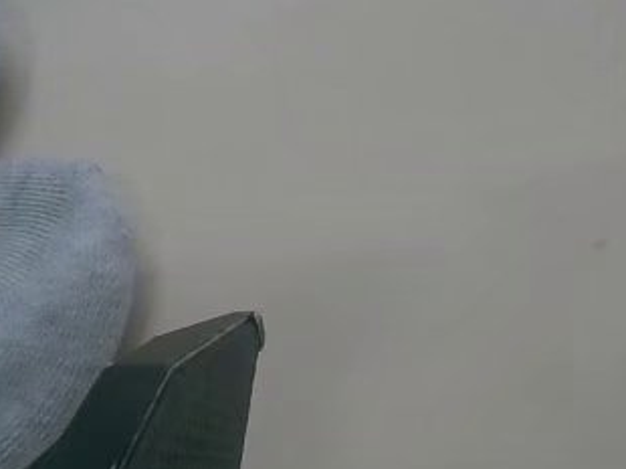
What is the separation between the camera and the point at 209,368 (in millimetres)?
84

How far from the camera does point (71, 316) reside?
0.15m

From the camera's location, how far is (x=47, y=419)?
0.14 metres

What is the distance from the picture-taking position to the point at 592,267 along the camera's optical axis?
134mm

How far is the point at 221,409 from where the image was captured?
88 mm

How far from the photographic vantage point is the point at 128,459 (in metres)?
0.07

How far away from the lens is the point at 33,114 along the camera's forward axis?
7.78 inches

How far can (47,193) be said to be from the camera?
6.58 inches

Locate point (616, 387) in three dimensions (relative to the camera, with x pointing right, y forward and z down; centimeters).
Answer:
(4.7, 11.8, 2.4)

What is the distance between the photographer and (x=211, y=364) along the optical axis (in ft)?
0.28

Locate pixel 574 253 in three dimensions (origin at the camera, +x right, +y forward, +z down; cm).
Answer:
(4.6, 13.7, 0.3)
